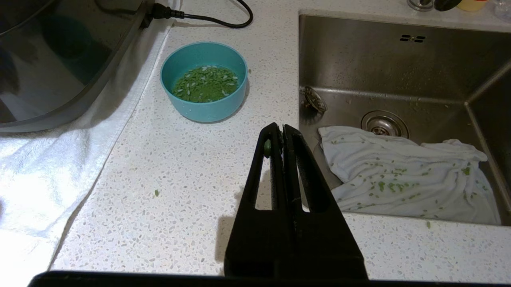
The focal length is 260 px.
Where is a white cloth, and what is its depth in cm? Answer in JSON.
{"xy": [407, 178], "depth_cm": 48.3}
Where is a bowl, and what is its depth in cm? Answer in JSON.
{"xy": [201, 54], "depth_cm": 34.6}
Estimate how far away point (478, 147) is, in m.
0.53
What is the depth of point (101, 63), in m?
0.26
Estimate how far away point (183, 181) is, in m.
0.29
